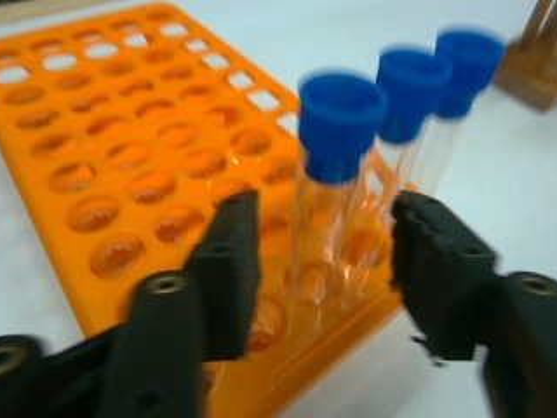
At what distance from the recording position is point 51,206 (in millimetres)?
139

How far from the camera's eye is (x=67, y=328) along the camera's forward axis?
160 millimetres

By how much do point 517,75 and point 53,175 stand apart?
30.5 centimetres

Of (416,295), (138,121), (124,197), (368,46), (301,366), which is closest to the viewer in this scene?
(416,295)

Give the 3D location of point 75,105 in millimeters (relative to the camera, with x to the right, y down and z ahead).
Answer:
(-96, -49, 182)

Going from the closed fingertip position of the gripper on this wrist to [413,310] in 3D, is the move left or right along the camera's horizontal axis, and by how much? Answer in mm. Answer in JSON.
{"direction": "right", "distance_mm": 18}

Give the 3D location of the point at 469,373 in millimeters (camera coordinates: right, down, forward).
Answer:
(77, 67, 150)

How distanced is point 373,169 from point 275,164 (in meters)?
0.069

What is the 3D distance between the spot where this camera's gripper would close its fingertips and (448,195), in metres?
0.131

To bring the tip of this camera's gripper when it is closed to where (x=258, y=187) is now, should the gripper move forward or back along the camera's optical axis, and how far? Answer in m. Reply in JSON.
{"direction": "forward", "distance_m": 0.035}

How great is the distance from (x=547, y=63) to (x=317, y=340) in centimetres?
27.8

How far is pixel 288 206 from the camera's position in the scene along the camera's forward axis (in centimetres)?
14.2

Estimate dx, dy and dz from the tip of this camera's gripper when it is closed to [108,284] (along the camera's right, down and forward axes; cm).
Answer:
(-6.7, 1.6, 0.6)

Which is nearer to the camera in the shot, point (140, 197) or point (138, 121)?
point (140, 197)

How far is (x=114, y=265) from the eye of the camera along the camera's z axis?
125mm

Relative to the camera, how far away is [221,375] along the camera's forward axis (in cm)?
10.2

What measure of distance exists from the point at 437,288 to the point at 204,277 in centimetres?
4.7

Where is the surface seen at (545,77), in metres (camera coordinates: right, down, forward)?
(0.194, -0.096, 0.265)

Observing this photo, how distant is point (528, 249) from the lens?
0.189m

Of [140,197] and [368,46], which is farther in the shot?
[368,46]

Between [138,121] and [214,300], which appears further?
[138,121]

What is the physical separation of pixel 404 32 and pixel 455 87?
0.968 ft

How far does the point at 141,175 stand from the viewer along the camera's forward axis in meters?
0.151

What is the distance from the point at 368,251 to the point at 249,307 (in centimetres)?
5.8

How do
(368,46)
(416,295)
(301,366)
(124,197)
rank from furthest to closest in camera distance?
(368,46)
(124,197)
(301,366)
(416,295)

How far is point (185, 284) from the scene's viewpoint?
70 mm

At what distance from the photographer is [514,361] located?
6.0 centimetres
